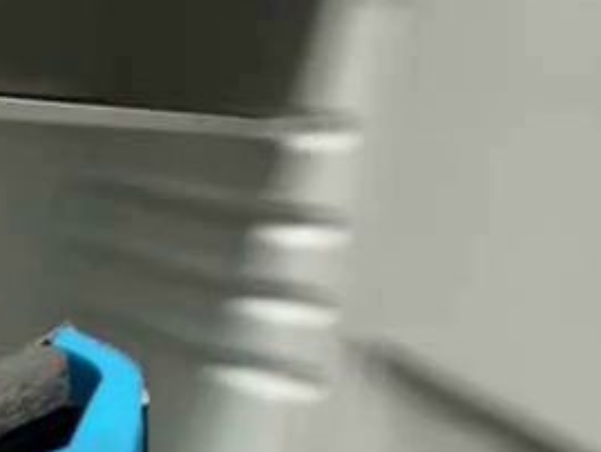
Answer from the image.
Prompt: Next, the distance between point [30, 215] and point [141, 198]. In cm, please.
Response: I get 5.1 centimetres.

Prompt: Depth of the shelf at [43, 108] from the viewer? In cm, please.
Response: 35.3 centimetres, roughly.

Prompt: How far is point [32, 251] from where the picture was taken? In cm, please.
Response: Estimated at 36.4 centimetres.

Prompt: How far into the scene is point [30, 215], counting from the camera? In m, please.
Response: About 0.361 metres.

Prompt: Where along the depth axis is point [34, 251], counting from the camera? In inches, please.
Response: Looks like 14.4 inches.

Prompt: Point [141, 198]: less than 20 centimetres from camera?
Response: No.

